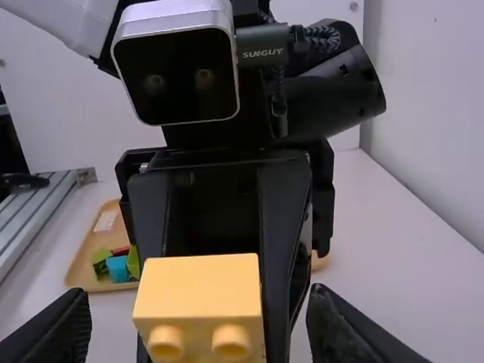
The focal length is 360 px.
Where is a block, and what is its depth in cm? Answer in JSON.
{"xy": [198, 288], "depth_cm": 9.1}
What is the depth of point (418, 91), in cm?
61.2
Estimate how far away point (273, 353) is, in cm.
9.7
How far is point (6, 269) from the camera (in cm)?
55.9
